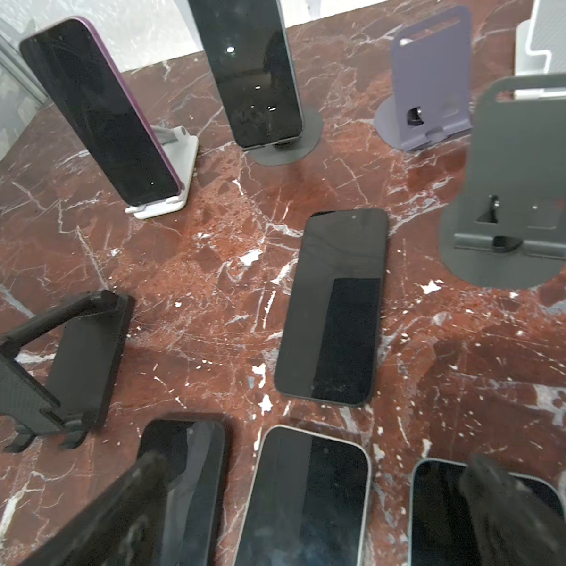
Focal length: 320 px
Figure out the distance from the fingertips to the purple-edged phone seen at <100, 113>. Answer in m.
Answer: 0.335 m.
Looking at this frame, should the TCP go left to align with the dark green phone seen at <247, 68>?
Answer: Yes.
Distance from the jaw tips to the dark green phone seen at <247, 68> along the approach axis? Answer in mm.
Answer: 259 mm.
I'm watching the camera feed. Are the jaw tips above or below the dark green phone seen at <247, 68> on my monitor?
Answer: Below.
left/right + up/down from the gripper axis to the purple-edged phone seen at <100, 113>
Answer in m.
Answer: Left by 0.186 m; up by 0.087 m.
